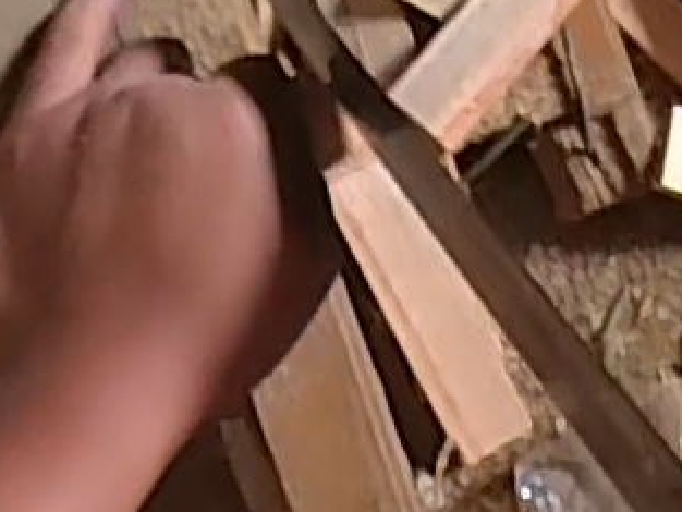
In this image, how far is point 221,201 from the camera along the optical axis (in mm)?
413

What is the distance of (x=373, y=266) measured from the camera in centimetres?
57.0

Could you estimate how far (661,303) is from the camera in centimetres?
60.3

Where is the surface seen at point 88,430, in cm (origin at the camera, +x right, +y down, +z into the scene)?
(-6.7, 4.7, 39.8)

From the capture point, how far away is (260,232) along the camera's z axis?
16.30 inches

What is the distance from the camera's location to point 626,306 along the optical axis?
60.6 cm

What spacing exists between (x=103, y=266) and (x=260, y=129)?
2.35 inches

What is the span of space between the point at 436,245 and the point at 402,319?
34 millimetres

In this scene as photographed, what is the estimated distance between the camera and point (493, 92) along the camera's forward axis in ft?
1.860

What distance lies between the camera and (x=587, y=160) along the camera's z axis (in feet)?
1.933

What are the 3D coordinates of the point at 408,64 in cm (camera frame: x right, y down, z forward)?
(2.8, -8.0, 56.6)

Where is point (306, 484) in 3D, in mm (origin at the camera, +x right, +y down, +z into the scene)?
(-11, 87, 539)

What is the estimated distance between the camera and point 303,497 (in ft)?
1.766

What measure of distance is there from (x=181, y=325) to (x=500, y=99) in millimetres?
218

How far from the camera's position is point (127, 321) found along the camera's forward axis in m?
0.405
